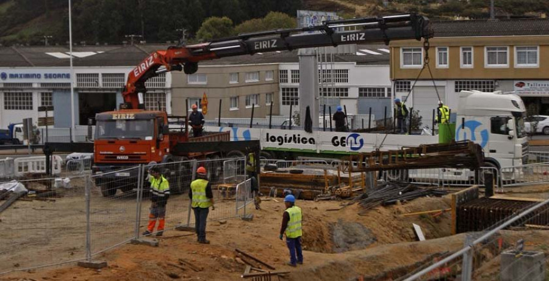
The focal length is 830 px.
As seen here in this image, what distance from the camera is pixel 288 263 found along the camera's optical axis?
652 inches

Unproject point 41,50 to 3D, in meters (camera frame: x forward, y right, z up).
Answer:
(72.56, -20.38, 7.86)

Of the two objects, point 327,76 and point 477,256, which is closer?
point 477,256

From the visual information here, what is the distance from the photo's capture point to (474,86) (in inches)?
1928

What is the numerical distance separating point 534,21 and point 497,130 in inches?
986

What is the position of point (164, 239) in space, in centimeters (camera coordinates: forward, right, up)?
(1698, -225, -203)

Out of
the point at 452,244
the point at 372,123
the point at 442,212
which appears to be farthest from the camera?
the point at 372,123

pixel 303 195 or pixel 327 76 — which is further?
pixel 327 76

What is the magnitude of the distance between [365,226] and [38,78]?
4213cm

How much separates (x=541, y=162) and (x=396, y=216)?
28.2ft

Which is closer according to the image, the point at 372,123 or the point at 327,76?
the point at 372,123

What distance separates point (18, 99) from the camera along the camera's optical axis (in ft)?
196

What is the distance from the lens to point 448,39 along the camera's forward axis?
48.5 metres

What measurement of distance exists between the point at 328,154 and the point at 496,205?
10171 mm

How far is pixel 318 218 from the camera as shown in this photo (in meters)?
21.2

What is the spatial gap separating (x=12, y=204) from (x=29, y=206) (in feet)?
5.64

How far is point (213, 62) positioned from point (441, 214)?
37.0 meters

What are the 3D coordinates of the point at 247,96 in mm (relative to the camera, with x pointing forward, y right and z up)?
(58688, -1917, 3081)

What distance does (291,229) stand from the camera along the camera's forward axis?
623 inches

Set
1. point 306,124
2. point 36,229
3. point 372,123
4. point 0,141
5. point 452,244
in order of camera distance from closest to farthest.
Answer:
point 36,229
point 452,244
point 306,124
point 372,123
point 0,141

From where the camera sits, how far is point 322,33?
25.1 meters

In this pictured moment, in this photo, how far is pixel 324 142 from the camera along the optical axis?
30.5 metres

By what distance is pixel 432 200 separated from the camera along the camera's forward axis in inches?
935
